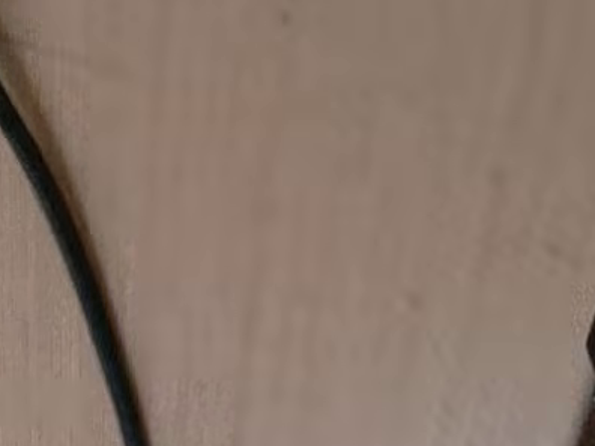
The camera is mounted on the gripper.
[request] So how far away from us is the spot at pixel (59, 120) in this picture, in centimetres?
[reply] 21.5 centimetres.
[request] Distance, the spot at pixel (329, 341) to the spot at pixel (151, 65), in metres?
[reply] 0.071 metres.
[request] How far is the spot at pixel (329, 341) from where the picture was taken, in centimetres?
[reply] 22.1 centimetres.
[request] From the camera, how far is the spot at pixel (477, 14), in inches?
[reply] 7.5 inches.
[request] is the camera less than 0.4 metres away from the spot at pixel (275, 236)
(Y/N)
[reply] Y.
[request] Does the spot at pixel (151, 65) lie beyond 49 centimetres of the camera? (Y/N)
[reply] N.
